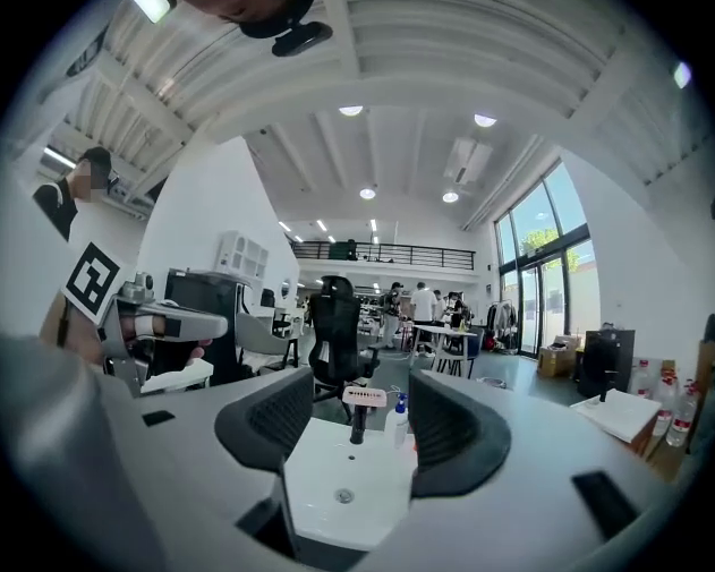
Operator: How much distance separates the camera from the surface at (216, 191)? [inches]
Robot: 80.6 inches
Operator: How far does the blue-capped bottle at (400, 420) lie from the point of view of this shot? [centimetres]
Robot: 40.7 centimetres
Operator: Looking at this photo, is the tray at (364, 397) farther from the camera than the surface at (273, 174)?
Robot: no
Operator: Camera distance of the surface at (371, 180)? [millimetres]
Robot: 6111 millimetres
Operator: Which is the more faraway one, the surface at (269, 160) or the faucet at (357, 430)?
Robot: the surface at (269, 160)
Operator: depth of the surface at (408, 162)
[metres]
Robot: 4.901 metres
